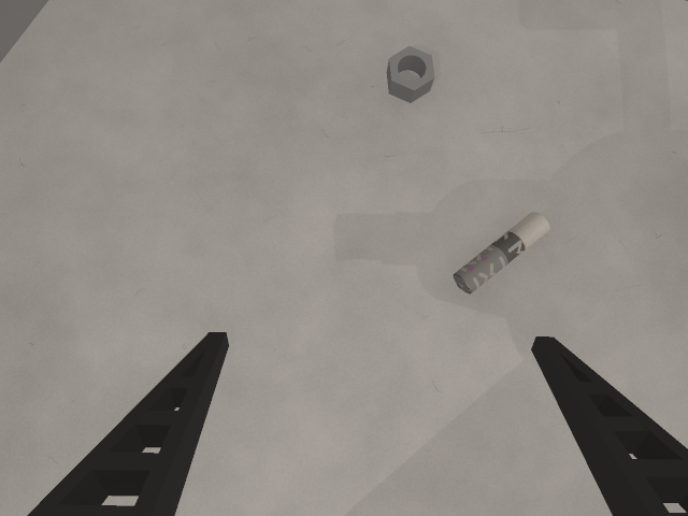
[request] What distance is the nut at pixel (414,65) from the camera at in centimeters?
[reply] 18.0
[request] what depth is the spot at pixel (377,383) at
Give it in centimeters.
[reply] 15.9
[request] How much more distant from the viewpoint is the spot at pixel (285,30) than the spot at pixel (37,400) in centimeters?
[reply] 3.1
[request] How much distance separates the camera from the spot at pixel (261,331) in centimeters?
[reply] 16.3
[request] Along the viewing direction, how far away is the spot at pixel (169,76) in centimeters?
[reply] 18.3
[request] What's the distance to the spot at pixel (338,10) from the camera position in centimeters?
[reply] 19.0
[request] I'd like the distance from the camera to the battery at pixel (501,252). Give it in centimeters.
[reply] 15.9
[request] camera to the spot at pixel (118,256) distance pls
Give it in centimeters.
[reply] 16.8
